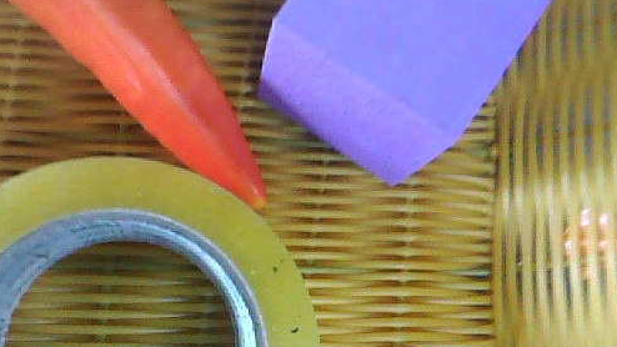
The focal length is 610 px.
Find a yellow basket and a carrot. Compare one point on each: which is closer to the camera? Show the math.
Yellow basket: pixel (495, 271), depth ~ 22.6 cm
Carrot: pixel (111, 21), depth ~ 18.1 cm
Comparison: 18.1 < 22.6
Closer: carrot
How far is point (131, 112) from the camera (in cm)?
20.1
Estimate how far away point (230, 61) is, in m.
0.221
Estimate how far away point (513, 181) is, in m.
0.226
